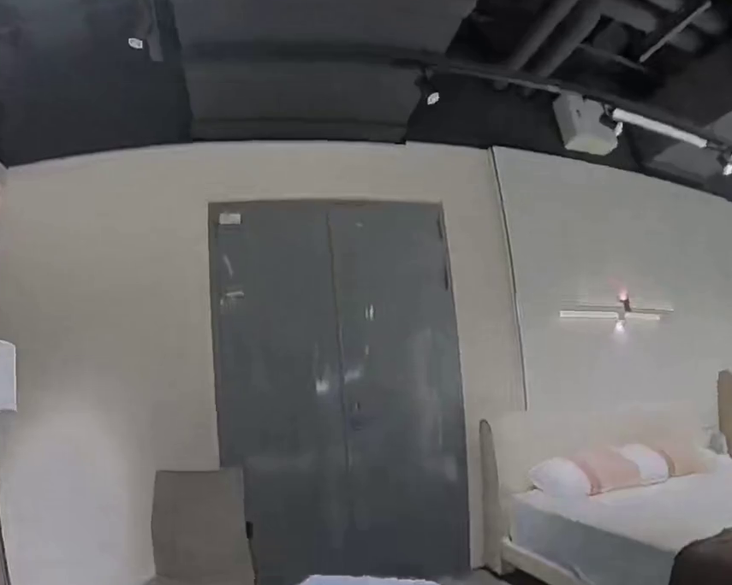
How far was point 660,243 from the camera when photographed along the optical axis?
3.560m

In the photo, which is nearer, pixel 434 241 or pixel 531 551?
pixel 531 551

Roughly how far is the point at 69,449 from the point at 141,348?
0.702 meters

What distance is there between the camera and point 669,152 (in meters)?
3.559

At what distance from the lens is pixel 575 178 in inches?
137.15

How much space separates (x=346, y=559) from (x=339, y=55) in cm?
271.1

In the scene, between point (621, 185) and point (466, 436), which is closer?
point (466, 436)

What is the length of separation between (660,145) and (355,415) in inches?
131.18

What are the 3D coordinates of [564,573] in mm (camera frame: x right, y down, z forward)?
(957, 1225, 1861)

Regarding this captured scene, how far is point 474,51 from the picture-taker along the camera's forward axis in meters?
3.406

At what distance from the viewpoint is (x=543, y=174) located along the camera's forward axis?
3407mm

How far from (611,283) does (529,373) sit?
1024 mm

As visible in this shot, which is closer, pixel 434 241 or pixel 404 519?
pixel 404 519

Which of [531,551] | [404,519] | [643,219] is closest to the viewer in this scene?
[531,551]

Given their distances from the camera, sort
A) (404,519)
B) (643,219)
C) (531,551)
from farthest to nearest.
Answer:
1. (643,219)
2. (404,519)
3. (531,551)

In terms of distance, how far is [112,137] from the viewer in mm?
2801

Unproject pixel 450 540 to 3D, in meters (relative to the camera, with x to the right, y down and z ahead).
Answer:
(0.539, 1.448, 2.615)

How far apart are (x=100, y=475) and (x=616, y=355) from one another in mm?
3412

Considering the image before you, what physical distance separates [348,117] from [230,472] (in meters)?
2.181

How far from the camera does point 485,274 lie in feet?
10.135

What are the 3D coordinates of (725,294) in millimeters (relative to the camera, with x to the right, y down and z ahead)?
(3192, -182, 3650)

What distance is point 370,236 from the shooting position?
2.974 metres

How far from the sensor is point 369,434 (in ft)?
8.733
